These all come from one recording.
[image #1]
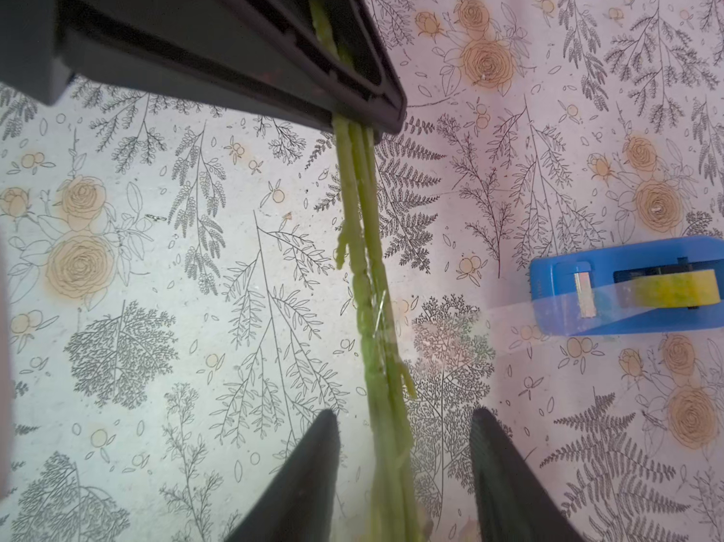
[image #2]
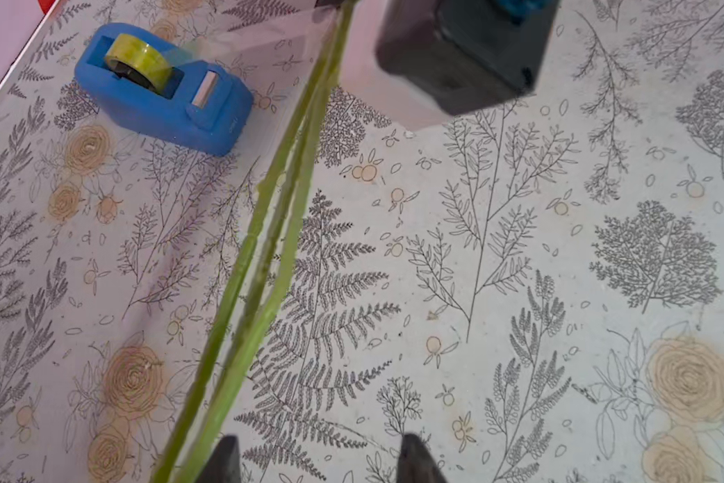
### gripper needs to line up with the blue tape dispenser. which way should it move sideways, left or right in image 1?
right

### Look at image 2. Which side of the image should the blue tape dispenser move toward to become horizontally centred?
right

